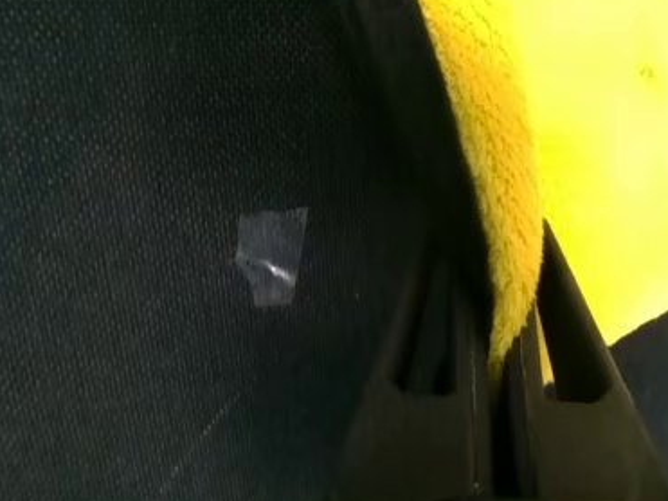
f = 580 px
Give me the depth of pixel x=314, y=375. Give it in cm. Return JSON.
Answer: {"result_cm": 16.6}
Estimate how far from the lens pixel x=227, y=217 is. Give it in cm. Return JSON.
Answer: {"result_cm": 15.2}
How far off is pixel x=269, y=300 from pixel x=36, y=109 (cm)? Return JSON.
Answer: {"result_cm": 6.8}
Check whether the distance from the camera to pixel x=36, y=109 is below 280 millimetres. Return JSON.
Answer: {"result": true}
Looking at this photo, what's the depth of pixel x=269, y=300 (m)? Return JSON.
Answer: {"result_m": 0.159}
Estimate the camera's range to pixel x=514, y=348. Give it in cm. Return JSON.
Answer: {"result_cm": 9.2}
